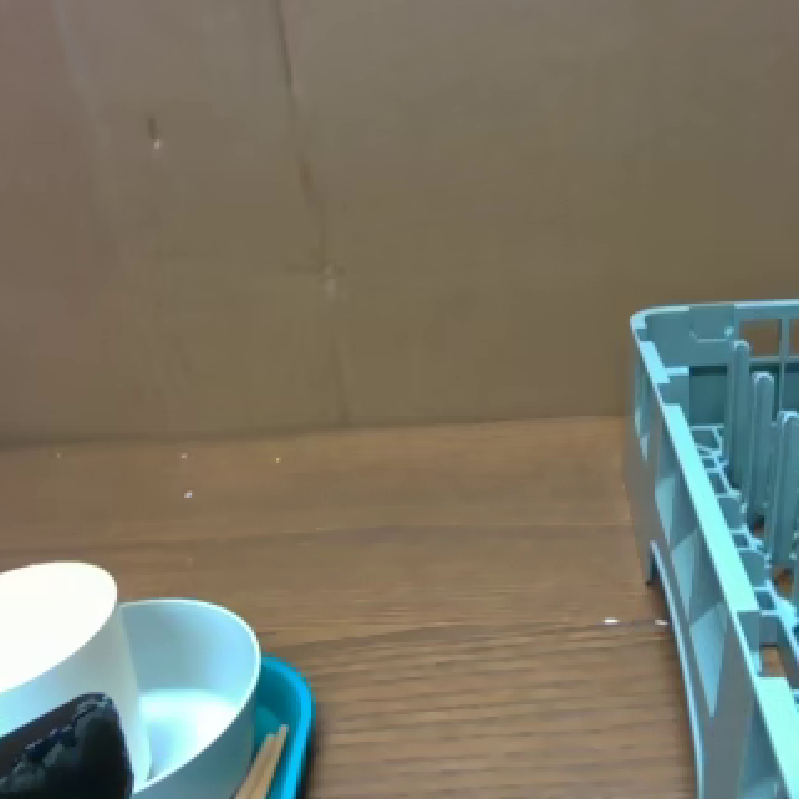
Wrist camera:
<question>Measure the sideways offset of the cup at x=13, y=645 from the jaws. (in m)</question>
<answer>About 0.168 meters left.</answer>
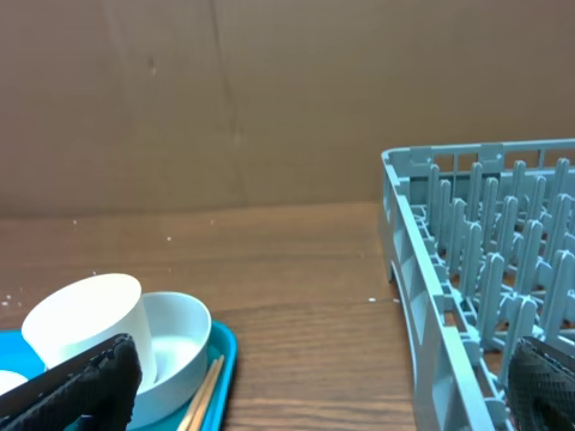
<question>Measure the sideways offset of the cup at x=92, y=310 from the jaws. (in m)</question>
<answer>About 0.162 meters left.</answer>
